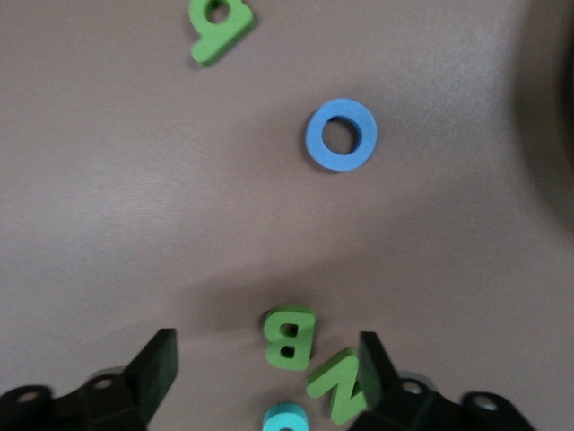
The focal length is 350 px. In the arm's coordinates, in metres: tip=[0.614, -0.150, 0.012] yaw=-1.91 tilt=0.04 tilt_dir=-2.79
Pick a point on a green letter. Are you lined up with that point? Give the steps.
Green letter: at (290, 323)
Spot straight below the gripper: (268, 339)
Error right in the picture ≈ 0.011 m
Error up in the picture ≈ 0.008 m
Picture right, in the arm's axes = (cos(yaw), sin(yaw)) = (cos(-1.91), sin(-1.91)) = (-0.333, -0.943)
Picture up, in the arm's axes = (-sin(yaw), cos(yaw)) = (0.943, -0.333)
Move = error right × picture right + error up × picture up = 0.011 × (-0.333, -0.943) + 0.008 × (0.943, -0.333) = (0.004, -0.013) m
Goal = tip + move = (0.614, -0.150) + (0.004, -0.013) = (0.618, -0.163) m
Length of the move = √(0.004² + (-0.013)²) = 0.014 m
Lined up (within 0.02 m)? 0.014 < 0.02, so yes
